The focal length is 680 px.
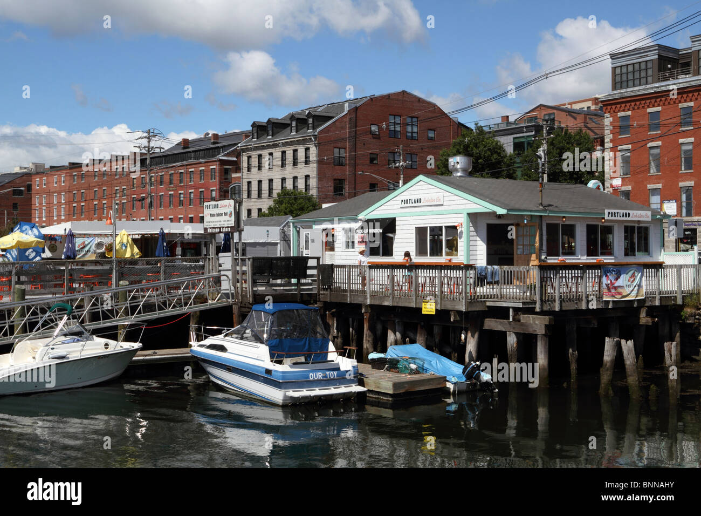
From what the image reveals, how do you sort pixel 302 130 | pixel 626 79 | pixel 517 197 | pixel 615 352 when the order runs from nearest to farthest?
1. pixel 615 352
2. pixel 517 197
3. pixel 626 79
4. pixel 302 130

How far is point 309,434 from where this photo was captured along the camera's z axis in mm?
16297

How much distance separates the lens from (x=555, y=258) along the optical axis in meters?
24.3

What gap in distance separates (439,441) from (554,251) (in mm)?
11189

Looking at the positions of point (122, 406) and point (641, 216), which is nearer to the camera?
point (122, 406)

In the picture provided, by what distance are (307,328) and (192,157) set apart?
2523 inches

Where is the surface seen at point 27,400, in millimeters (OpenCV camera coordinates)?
(-9247, 4087, 19562)

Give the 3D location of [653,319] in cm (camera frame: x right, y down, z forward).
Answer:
(1049, 212, 2366)

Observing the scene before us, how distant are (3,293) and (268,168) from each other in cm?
4708

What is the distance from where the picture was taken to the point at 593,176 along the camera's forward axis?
54656 mm

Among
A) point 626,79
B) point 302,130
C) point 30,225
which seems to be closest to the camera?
point 30,225

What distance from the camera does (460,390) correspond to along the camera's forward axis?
2002 centimetres

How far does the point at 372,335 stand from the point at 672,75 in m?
37.1

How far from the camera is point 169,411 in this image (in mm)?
18594

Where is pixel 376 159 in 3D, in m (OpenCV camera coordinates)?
(2.57, -9.89, 68.62)

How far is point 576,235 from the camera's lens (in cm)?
2498

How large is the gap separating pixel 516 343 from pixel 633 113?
36.1 metres

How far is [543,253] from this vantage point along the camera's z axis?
78.0 feet

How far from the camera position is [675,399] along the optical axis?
771 inches

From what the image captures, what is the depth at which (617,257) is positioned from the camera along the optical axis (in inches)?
1032

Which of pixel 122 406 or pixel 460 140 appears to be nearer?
pixel 122 406

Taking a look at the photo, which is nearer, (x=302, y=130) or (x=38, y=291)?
(x=38, y=291)
